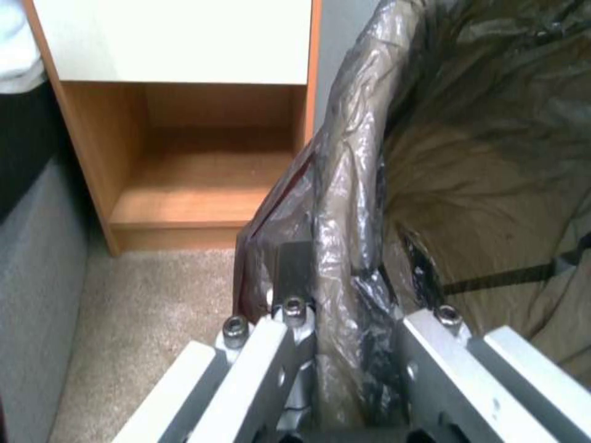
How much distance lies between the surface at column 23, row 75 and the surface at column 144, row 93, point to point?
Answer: It comes to 34.9 cm.
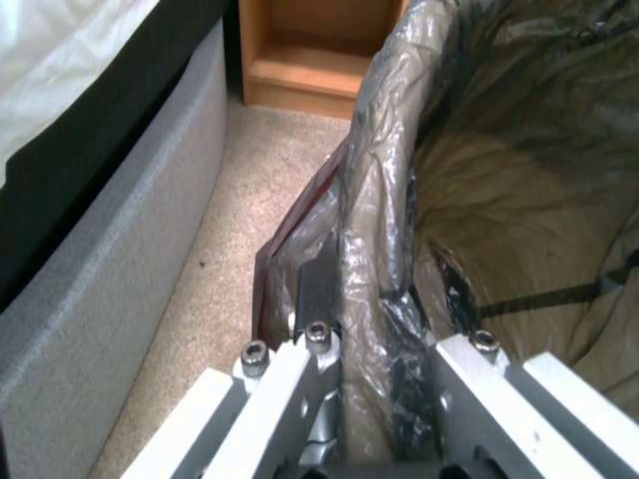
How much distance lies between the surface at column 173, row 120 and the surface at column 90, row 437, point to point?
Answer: It comes to 35.5 cm.
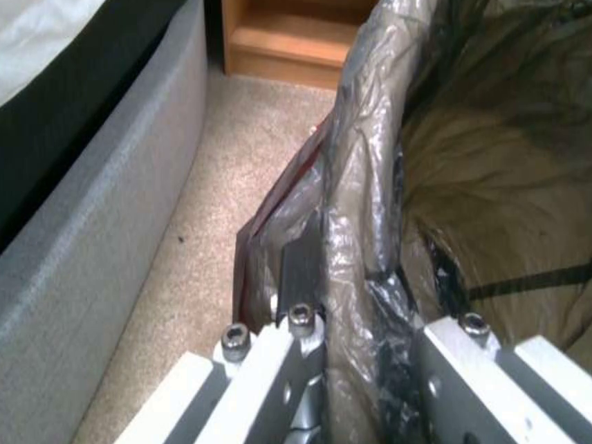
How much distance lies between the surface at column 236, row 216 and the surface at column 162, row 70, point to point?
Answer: It comes to 22.9 cm.
